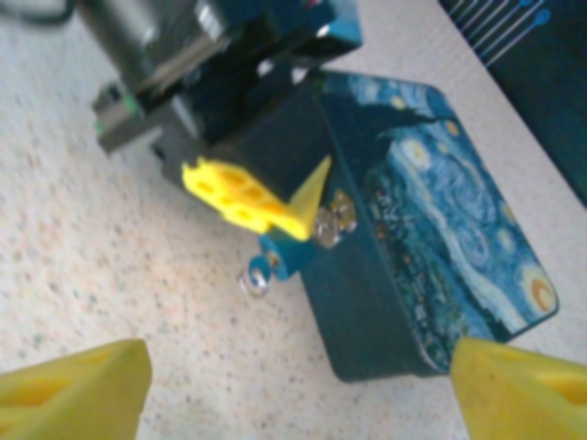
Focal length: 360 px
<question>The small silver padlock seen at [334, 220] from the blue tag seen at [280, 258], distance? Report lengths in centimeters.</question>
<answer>approx. 3.8 cm</answer>
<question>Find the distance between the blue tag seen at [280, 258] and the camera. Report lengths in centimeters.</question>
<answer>approx. 16.4 cm</answer>
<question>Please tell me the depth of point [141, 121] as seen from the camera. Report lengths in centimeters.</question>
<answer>approx. 13.4 cm</answer>
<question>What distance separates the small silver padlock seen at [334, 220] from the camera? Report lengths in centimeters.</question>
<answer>approx. 18.4 cm</answer>
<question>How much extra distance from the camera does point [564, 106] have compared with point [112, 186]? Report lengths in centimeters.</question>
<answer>approx. 30.3 cm</answer>
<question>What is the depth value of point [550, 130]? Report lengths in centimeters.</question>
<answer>approx. 52.0 cm</answer>
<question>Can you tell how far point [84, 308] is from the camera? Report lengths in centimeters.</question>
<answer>approx. 16.6 cm</answer>
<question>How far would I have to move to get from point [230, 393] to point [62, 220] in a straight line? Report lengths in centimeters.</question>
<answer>approx. 12.1 cm</answer>
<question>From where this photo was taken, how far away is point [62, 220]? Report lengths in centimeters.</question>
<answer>approx. 17.8 cm</answer>
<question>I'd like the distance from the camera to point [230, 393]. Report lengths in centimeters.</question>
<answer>approx. 17.9 cm</answer>
